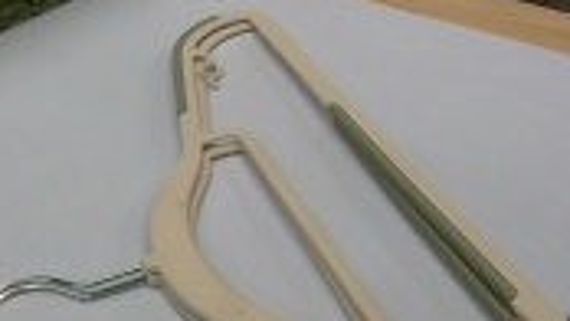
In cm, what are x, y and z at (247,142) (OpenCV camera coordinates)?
(-2.0, -0.9, 36.8)

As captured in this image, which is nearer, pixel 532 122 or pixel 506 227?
pixel 506 227

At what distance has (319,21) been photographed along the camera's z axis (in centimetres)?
48.4

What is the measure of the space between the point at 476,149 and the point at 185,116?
0.493 ft

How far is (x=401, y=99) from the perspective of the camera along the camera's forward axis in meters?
0.404

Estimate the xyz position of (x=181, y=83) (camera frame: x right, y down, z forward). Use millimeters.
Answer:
(-61, -45, 414)

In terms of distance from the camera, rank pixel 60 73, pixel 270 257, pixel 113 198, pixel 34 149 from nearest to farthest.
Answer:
pixel 270 257 < pixel 113 198 < pixel 34 149 < pixel 60 73

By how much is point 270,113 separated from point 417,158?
85mm

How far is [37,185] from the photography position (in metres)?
0.347

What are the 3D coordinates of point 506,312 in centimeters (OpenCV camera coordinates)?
(8.2, 5.7, 27.8)

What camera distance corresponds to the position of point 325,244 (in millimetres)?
312

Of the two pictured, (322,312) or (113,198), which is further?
(113,198)

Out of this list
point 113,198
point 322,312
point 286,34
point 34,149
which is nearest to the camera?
point 322,312

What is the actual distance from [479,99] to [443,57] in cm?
4.9

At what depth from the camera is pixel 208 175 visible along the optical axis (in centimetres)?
35.1

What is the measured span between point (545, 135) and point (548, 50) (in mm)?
89

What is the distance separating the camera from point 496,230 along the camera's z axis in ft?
1.050

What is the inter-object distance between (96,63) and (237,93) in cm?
10.0

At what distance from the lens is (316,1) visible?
1.671ft

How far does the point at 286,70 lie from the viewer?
0.435 meters

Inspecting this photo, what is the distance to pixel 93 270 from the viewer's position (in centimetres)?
30.0

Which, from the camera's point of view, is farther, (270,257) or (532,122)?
(532,122)

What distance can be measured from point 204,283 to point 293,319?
3.9cm
